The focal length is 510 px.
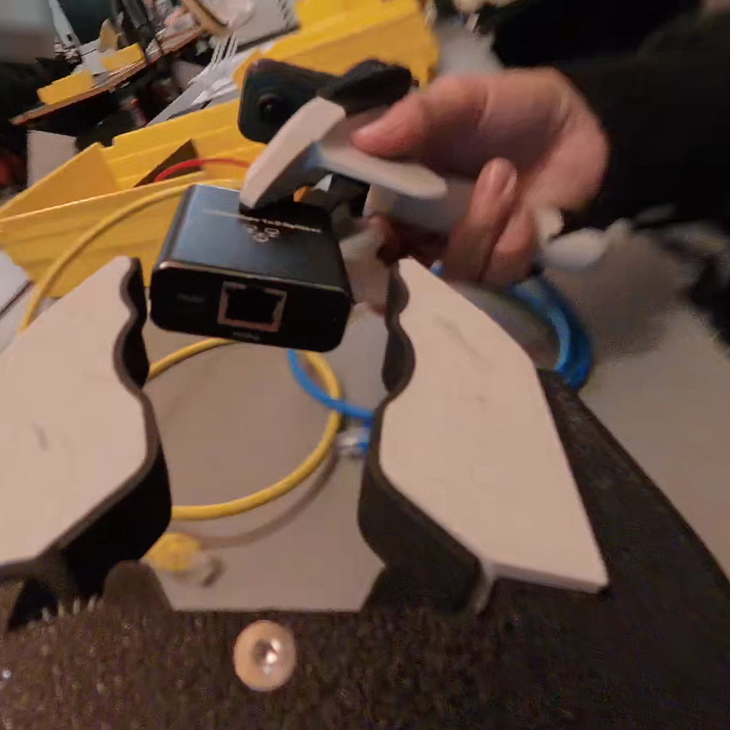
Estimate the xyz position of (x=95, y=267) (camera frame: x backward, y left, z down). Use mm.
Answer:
(-447, 263, -96)

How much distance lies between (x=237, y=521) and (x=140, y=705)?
0.707 ft

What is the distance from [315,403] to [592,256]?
0.156 metres

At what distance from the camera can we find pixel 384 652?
0.054 metres

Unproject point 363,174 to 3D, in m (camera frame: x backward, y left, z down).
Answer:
(-0.169, 0.002, -0.065)

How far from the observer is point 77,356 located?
8.3 centimetres

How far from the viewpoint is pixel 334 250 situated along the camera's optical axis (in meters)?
0.148

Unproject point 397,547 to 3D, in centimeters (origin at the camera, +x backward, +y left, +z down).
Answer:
(-7.8, -0.3, 2.5)

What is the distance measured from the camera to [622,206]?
0.816 feet

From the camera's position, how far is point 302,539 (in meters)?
0.239

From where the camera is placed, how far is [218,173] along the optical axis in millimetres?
552

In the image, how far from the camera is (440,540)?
0.071 meters

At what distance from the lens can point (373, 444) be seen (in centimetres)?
7.9

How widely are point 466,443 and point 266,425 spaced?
226 millimetres

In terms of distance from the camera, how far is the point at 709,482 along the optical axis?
224 mm

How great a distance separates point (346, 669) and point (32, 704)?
2.9cm
